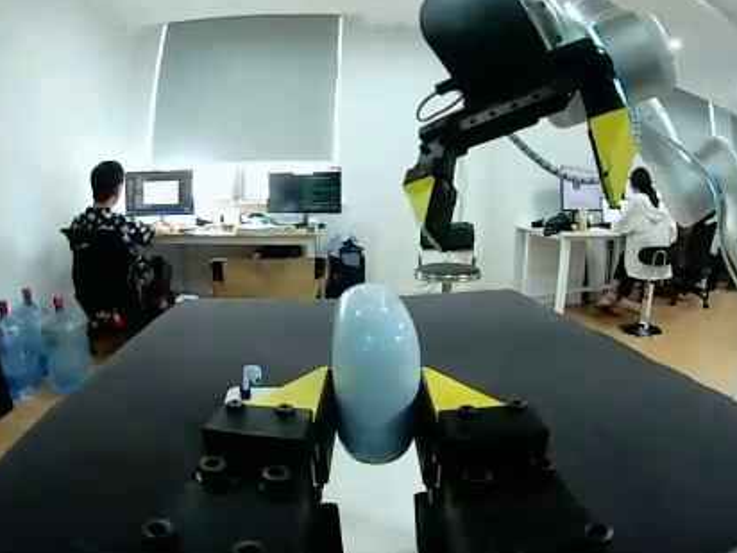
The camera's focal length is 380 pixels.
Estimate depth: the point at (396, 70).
It's about 2716 mm away.

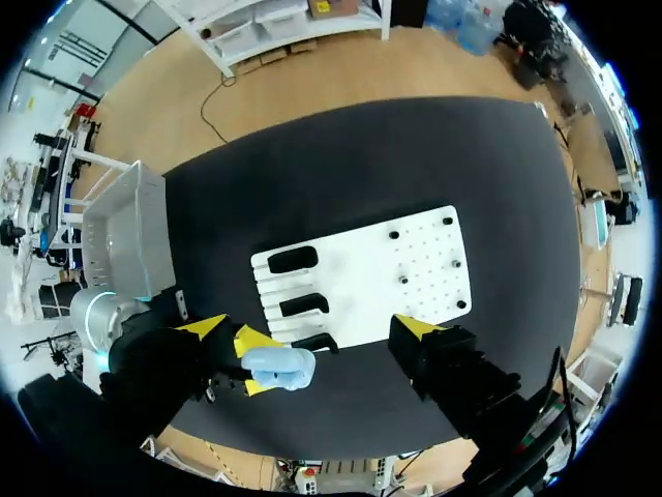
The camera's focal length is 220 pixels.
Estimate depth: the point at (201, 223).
It's about 330 mm away.

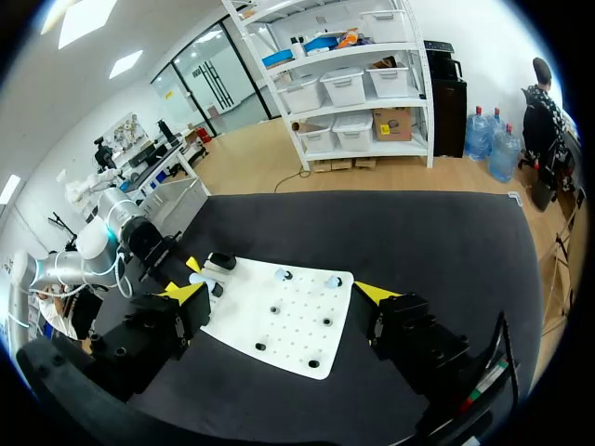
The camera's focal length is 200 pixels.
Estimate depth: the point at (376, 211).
It's about 330 mm away.

